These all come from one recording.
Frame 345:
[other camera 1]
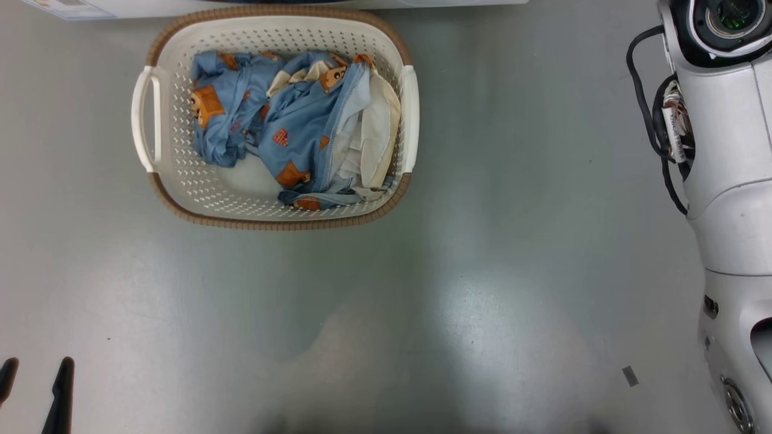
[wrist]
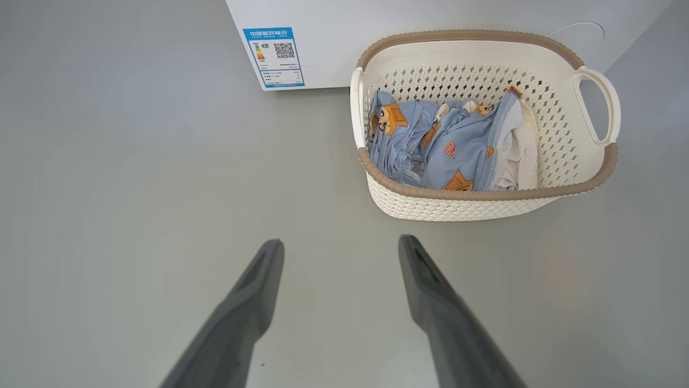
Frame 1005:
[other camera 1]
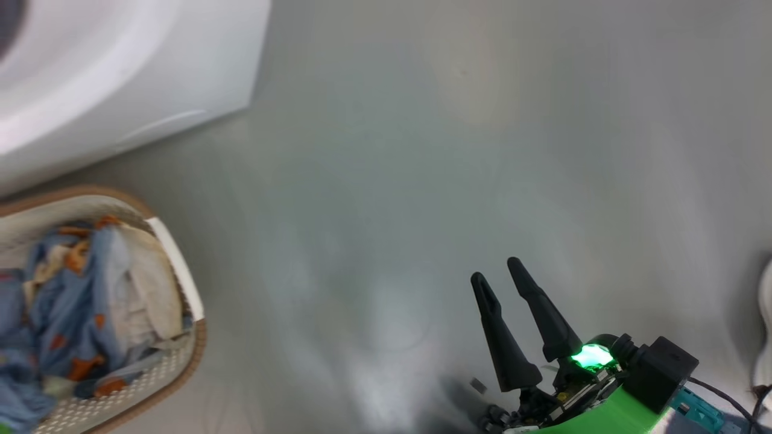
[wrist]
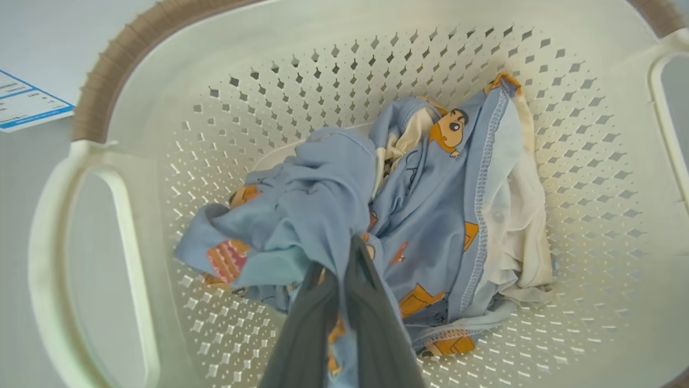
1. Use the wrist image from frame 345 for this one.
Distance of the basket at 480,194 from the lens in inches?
10.8 in, roughly.
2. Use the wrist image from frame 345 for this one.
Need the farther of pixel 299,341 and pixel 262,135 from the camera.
The farther one is pixel 262,135.
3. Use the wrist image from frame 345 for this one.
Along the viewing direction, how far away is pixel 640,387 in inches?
Roughly 12.8 in.
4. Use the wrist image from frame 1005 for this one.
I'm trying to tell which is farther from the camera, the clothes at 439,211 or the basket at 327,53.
Farther: the clothes
